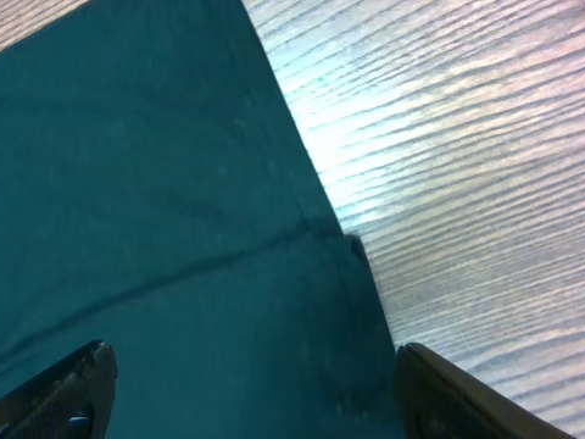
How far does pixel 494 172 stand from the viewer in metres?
0.240

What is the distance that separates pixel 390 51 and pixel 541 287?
6.39 inches

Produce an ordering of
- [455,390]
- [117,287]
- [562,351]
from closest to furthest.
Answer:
[455,390] < [562,351] < [117,287]

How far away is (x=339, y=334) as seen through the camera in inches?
9.86

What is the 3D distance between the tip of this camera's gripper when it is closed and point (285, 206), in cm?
16.3

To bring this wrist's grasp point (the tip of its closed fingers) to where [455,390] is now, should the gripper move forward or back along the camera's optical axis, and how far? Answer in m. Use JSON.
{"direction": "back", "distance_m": 0.023}

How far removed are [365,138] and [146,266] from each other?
0.165 m

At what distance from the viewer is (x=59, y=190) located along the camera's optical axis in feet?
0.873

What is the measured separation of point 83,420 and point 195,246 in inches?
7.21

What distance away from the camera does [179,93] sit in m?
0.256

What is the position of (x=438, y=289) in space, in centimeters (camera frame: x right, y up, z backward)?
(8.6, -4.2, -24.4)

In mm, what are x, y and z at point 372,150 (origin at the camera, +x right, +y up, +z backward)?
(48, 42, -246)

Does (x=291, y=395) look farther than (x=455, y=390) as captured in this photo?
Yes

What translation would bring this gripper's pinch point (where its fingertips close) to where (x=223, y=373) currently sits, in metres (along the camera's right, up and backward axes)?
(-0.036, -0.067, -0.163)

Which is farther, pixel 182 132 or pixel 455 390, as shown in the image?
pixel 182 132

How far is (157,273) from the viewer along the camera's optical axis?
260 mm

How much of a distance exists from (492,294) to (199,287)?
17.9 centimetres

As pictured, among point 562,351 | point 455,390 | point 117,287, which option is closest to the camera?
point 455,390

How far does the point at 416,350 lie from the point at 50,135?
0.281 m

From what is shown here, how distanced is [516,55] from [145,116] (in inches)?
9.00

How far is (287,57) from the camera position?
249mm

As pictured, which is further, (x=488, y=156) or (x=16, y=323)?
(x=16, y=323)

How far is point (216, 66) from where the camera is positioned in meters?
0.253

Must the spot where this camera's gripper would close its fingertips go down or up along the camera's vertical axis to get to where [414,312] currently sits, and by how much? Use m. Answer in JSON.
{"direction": "down", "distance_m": 0.022}

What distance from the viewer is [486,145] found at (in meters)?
0.240

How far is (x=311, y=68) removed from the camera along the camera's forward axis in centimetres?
24.8

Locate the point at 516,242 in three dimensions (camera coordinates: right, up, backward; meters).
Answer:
(0.128, -0.013, -0.240)
